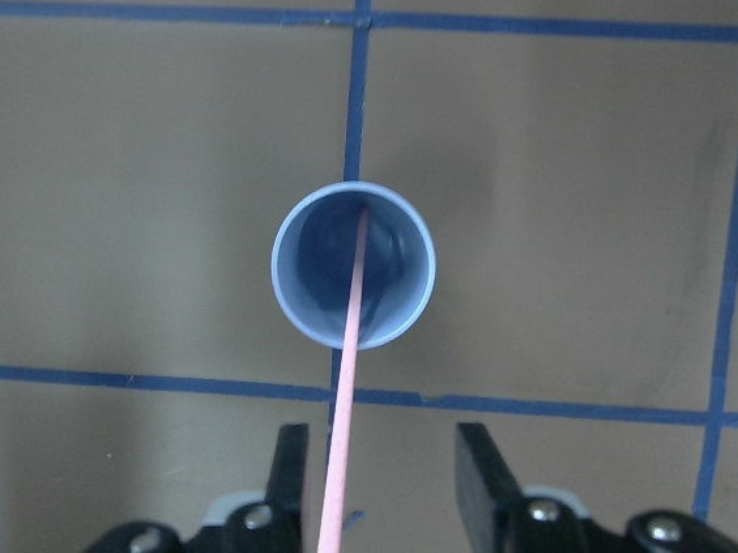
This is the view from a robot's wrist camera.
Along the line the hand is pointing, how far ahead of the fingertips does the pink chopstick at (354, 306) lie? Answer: About 15.7 centimetres, forward only.
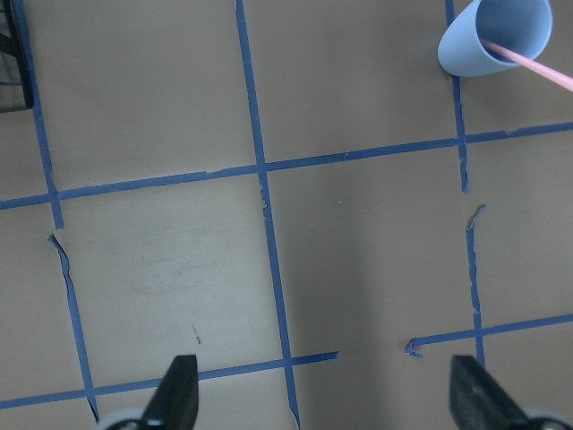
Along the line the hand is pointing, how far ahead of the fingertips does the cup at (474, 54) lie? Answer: About 26.9 centimetres, forward only.
